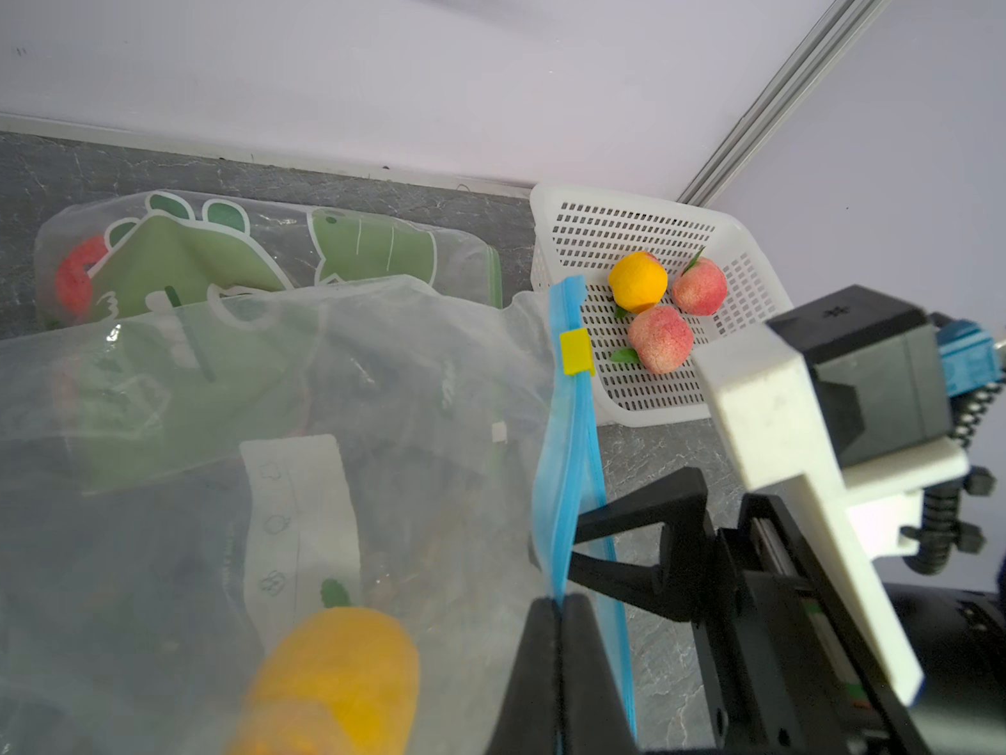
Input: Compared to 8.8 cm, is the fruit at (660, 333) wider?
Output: No
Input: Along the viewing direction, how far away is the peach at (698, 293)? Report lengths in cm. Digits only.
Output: 57.0
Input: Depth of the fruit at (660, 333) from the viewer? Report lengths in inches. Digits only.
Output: 19.1
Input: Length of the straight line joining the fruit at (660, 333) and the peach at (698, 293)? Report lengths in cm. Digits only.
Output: 12.7
